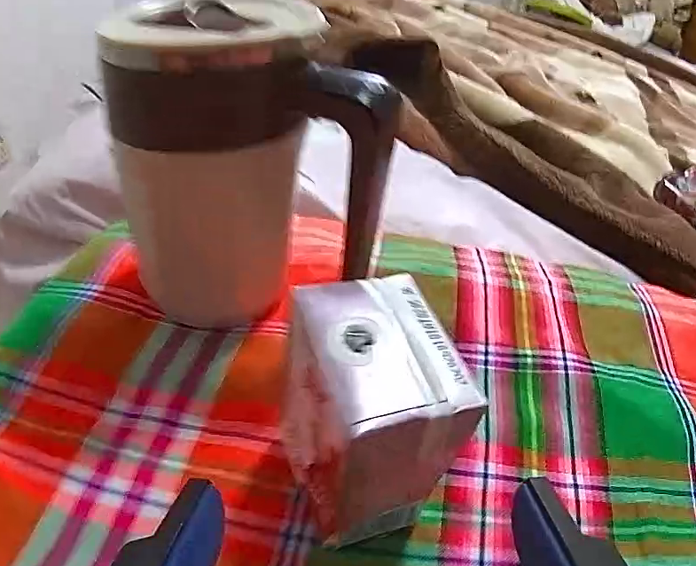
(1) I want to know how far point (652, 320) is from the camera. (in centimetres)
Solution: About 26 cm
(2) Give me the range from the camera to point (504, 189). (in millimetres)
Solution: About 502 mm
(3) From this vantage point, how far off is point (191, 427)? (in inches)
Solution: About 8 in
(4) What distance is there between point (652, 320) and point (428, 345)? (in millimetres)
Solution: About 192 mm
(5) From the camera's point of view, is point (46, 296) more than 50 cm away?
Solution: No
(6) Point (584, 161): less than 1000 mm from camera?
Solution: Yes
